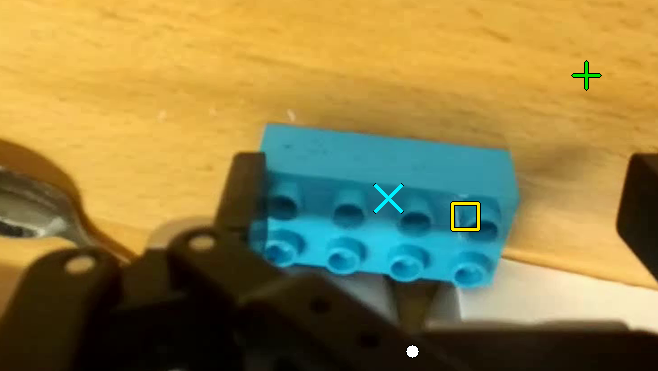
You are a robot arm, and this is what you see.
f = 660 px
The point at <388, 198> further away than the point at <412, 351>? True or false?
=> true
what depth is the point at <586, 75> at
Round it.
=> About 15 centimetres from the camera.
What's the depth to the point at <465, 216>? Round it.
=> About 16 centimetres.
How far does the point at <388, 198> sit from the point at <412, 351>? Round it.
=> Roughly 8 centimetres.
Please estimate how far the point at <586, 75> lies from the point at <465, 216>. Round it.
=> That's roughly 4 centimetres.
